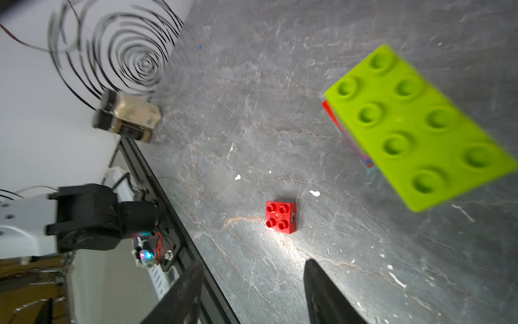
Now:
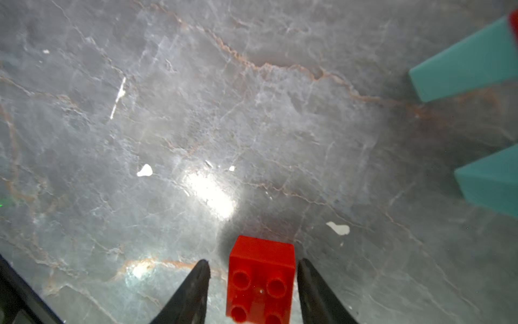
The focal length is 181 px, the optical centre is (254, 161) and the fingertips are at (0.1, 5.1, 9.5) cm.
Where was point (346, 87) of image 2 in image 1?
[311, 134]
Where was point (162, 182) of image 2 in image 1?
[243, 181]
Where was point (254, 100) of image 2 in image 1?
[277, 144]
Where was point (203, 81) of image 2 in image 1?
[259, 140]
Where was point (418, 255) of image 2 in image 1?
[352, 202]
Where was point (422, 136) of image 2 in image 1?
[343, 148]
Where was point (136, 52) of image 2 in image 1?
[237, 134]
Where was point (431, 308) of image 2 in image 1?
[364, 231]
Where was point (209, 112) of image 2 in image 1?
[261, 151]
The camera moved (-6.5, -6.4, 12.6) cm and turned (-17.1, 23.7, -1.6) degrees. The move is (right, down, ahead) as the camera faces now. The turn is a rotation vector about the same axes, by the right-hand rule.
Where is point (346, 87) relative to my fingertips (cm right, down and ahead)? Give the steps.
Same point in image 1: (311, 134)
Lens distortion: small
Corrected for the turn = (311, 134) rotated by (17.1, -23.7, 1.6) degrees = (237, 77)
Shift in x = 237 − 346 = -109 px
Pixels from centre = 237 − 254 = -17 px
Depth = (focal length × move right − pixels from centre × move ahead) / shift = (181 × (-6.5) − (-17) × 12.6) / (-109) = (-1176.5 − (-214.2)) / (-109) = -962.3 / (-109) = 8.8 cm
Right of the camera ≈ 4.5 cm
Down from the camera ≈ -3.4 cm
From the fingertips = (right, down, depth) − fingertips = (4.5, -3.4, 8.8) − (0.1, 5.1, 9.5) = (4.4, -8.5, -0.7) cm
Between the fingers? no
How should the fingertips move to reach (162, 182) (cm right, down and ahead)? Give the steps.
Same point in image 1: (243, 181)
Lens distortion: small
Corrected for the turn = (243, 181) rotated by (17.1, -23.7, 1.6) degrees = (160, 123)
Shift in y = 123 − 182 = -59 px
Pixels from centre = 123 − 161 = -38 px
Depth = (focal length × move down − pixels from centre × move ahead) / shift = (181 × (-6.4) − (-38) × 12.6) / (-59) = (-1158.4 − (-478.8)) / (-59) = -679.6 / (-59) = 11.5 cm
Right of the camera = (x − centre x) × depth / focal length = (162 − 254) × 11.5 / 181 = -5.8 cm
Down from the camera = (y − centre y) × depth / focal length = (182 − 161) × 11.5 / 181 = 1.3 cm
From the fingertips = (right, down, depth) − fingertips = (-5.8, 1.3, 11.5) − (0.1, 5.1, 9.5) = (-5.9, -3.8, 2.0) cm
Between the fingers? no
